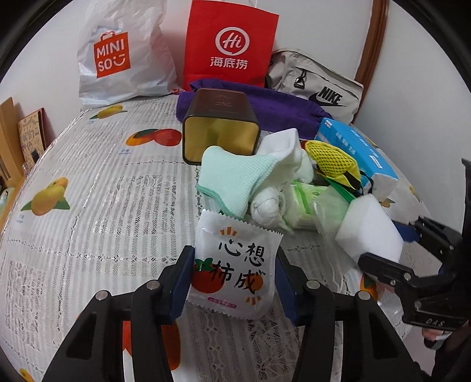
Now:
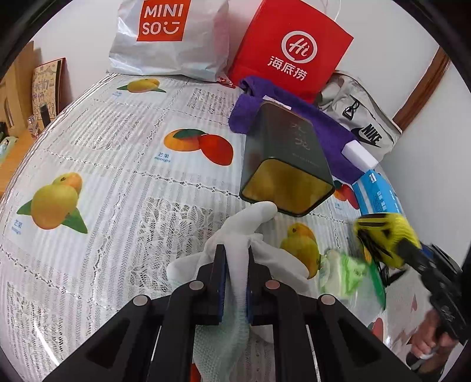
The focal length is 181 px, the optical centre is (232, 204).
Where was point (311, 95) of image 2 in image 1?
[259, 80]
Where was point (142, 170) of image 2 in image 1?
[109, 163]
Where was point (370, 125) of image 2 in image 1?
[325, 88]
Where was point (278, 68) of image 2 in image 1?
[220, 65]
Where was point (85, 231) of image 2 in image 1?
[68, 208]
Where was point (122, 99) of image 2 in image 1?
[95, 125]
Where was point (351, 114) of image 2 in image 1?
[302, 83]
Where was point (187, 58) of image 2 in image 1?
[139, 80]
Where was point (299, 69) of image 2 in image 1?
[239, 60]
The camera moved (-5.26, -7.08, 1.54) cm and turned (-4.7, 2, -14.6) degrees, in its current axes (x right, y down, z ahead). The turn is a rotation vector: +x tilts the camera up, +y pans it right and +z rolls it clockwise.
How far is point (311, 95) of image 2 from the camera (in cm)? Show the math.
Same point in image 1: (259, 80)
Lens distortion: too large to triangulate
Depth: about 37.2 cm
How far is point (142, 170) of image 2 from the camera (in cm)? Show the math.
Same point in image 1: (109, 163)
Lens distortion: too large to triangulate
Depth: about 15.5 cm
